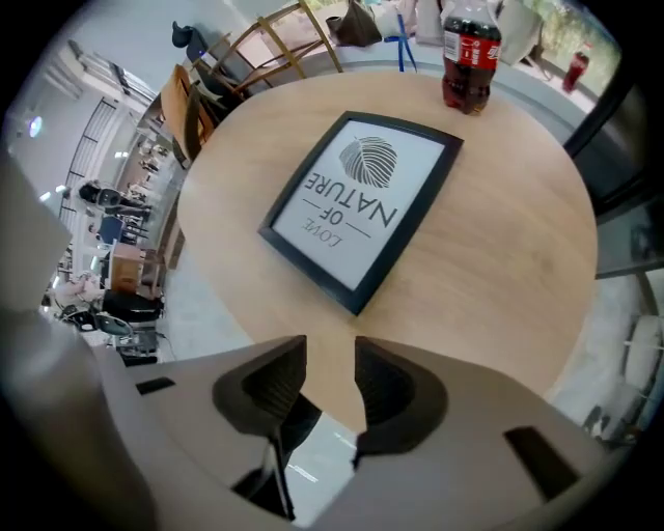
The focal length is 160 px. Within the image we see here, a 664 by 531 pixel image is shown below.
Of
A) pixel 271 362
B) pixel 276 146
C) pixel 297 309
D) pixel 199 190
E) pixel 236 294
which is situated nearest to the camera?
pixel 271 362

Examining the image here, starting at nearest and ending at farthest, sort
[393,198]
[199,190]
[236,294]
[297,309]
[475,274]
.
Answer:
[475,274] < [393,198] < [297,309] < [236,294] < [199,190]

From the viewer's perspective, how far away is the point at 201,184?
13.33 inches

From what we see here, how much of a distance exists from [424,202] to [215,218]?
34.5cm

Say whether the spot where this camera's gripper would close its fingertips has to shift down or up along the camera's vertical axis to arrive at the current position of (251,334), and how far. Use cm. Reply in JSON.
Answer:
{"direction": "down", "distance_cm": 4.0}

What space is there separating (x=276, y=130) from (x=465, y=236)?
0.345m

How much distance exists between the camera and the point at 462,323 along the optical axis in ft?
0.338

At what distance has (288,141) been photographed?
0.701ft

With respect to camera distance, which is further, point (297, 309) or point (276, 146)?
point (276, 146)

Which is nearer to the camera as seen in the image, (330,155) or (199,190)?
(330,155)

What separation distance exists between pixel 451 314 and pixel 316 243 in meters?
0.140

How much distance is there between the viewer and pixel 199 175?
0.364 metres

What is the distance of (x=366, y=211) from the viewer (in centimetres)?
14.4

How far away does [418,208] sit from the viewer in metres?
0.125

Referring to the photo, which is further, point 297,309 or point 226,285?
point 226,285

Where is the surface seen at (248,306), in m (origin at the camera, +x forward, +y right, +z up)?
(0.190, -0.112, -0.058)

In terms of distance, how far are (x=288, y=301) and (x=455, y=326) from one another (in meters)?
0.162

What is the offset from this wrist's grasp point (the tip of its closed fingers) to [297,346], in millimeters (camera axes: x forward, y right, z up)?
(-19, -15, 2)

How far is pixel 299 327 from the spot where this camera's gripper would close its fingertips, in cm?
6.0

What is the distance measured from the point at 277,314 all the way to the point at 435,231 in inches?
7.17

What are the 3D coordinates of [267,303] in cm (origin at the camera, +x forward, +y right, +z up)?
(17.8, -7.9, -4.9)

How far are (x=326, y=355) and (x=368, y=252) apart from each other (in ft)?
0.353

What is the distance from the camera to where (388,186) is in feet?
0.456

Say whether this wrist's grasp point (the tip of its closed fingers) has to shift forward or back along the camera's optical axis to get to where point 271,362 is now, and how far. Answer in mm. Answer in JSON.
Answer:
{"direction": "back", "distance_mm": 40}

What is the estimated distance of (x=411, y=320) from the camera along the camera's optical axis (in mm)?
119

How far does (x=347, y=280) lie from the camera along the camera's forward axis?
14.1 cm

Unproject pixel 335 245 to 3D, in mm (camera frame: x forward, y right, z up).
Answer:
(151, 3, 17)
